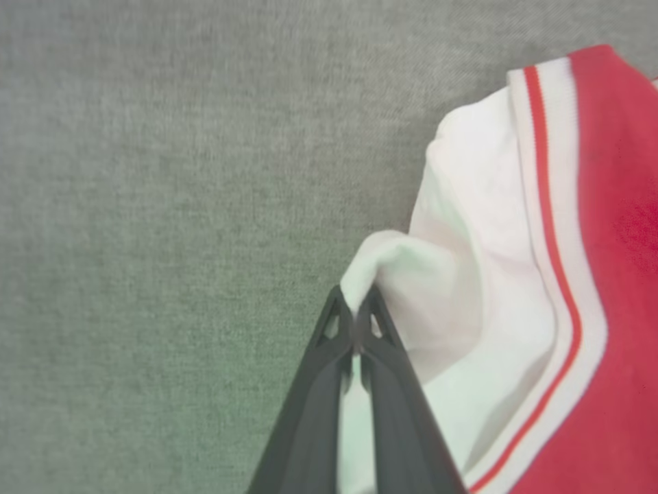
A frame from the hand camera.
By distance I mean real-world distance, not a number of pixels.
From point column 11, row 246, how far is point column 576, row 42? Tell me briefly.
approx 21.7 cm

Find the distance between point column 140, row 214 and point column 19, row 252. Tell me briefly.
About 4.3 cm.

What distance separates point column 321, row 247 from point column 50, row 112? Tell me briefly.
About 10.0 cm, straight-line.

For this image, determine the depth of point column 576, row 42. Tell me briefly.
Looks like 11.5 cm.

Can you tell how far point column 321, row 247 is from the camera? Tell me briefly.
Its depth is about 11.5 cm.

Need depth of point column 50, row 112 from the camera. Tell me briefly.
Roughly 11.2 cm.

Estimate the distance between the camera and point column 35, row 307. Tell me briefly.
It's about 11.7 cm away.

